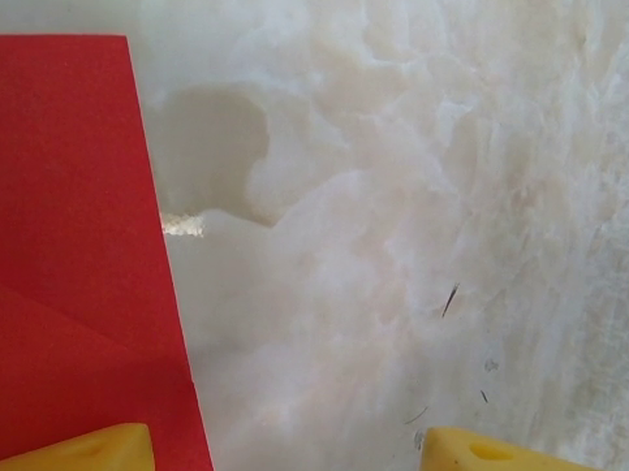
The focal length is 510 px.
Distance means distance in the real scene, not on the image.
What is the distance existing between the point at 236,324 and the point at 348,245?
0.130 ft

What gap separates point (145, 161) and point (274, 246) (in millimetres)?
37

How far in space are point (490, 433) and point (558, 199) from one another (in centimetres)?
11.1

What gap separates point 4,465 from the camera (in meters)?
0.069

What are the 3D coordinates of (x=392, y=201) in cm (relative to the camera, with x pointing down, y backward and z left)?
(-1.0, -14.6, -2.2)

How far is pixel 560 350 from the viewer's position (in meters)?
0.274

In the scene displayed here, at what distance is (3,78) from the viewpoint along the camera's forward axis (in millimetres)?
70

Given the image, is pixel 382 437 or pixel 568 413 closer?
pixel 382 437

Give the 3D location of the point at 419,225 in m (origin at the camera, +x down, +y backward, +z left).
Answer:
(-0.003, -0.158, -0.032)

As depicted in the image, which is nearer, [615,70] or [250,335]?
[250,335]

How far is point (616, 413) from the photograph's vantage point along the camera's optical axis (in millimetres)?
398

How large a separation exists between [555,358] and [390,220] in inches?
6.94

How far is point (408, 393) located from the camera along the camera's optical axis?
0.164m

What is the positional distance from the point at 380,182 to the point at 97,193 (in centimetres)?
8.0

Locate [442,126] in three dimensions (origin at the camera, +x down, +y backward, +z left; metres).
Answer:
(-0.033, -0.161, -0.039)

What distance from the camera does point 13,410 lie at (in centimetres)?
7.4

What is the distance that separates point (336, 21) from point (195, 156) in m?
0.051

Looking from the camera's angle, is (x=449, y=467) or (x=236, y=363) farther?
(x=236, y=363)

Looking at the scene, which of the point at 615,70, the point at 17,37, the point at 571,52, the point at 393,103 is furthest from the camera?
the point at 615,70

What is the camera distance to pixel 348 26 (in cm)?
12.5

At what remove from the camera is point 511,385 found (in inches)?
9.03

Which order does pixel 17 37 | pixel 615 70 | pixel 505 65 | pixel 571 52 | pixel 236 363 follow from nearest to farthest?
pixel 17 37, pixel 236 363, pixel 505 65, pixel 571 52, pixel 615 70

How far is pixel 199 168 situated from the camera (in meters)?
0.097
